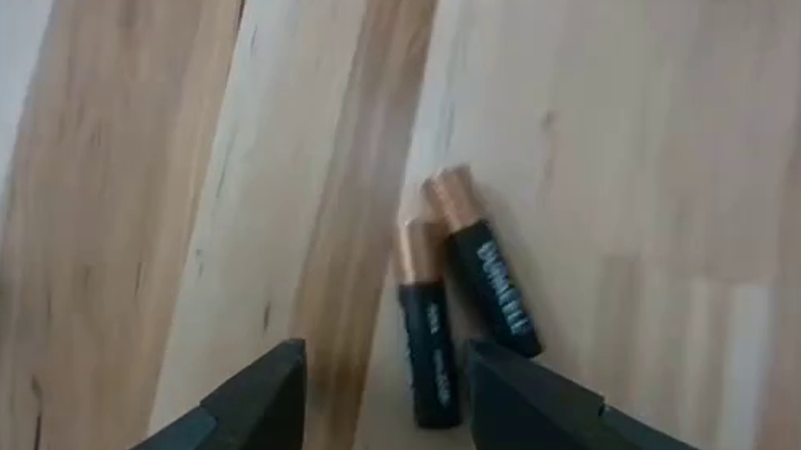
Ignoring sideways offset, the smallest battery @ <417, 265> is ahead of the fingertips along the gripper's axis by 0.5 cm.
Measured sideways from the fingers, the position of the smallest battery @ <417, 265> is 0.5 cm right.
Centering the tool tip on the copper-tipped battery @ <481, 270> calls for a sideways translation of 1.7 cm right.
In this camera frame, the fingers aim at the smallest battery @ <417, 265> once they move up.
